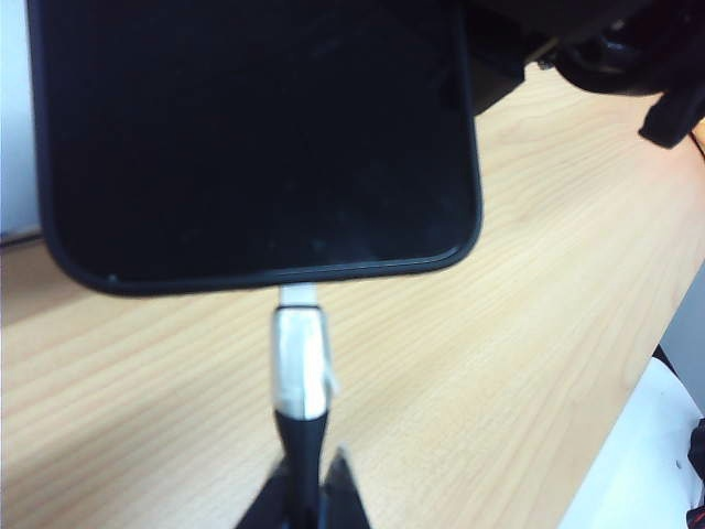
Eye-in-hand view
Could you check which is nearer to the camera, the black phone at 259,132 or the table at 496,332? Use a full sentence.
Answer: The nearer to the camera, of the black phone at 259,132 and the table at 496,332, is the black phone.
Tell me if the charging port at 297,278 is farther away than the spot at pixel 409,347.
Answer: No
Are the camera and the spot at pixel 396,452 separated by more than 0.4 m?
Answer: No
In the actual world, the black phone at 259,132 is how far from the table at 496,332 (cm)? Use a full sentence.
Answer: distance from the black phone at 259,132 to the table at 496,332 is roughly 21.1 cm
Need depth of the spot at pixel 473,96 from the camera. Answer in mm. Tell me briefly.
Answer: The spot at pixel 473,96 sits 138 mm from the camera.
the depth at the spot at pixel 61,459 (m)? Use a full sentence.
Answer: Measured from the camera, the spot at pixel 61,459 is 0.133 m away.
